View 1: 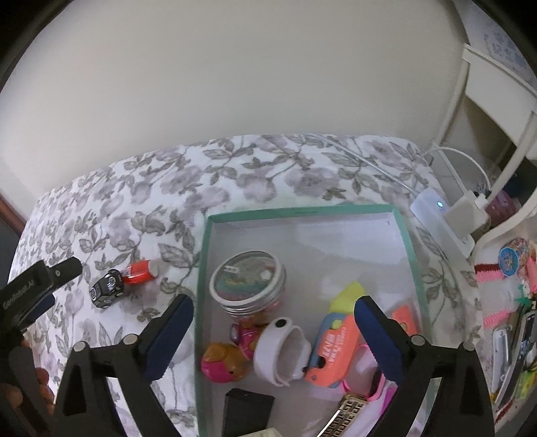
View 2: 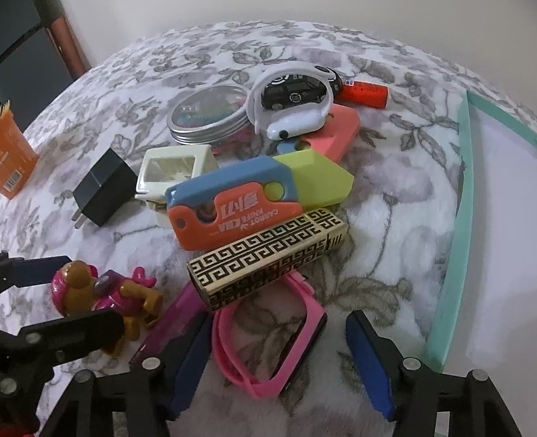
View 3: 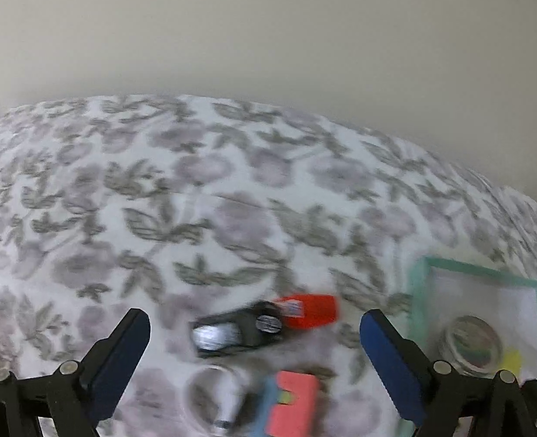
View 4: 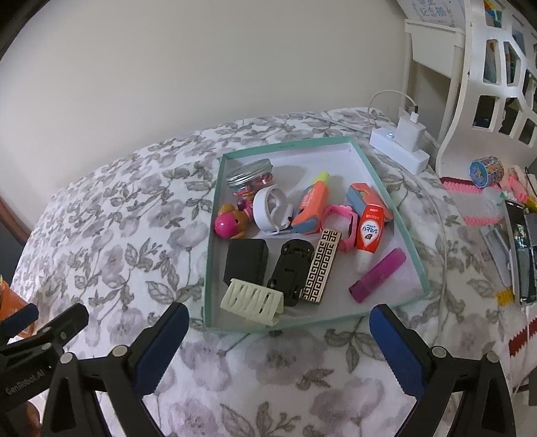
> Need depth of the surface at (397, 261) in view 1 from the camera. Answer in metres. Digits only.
0.215
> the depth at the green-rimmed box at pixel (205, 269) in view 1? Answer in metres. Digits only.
0.208
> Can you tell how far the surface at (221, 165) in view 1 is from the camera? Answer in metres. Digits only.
0.316
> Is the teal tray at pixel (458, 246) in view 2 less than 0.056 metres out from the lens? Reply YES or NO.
NO
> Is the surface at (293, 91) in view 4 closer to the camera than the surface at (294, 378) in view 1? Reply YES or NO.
NO
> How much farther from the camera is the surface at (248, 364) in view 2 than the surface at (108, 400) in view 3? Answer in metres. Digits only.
0.050
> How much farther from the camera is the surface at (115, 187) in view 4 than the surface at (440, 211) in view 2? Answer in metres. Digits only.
0.321
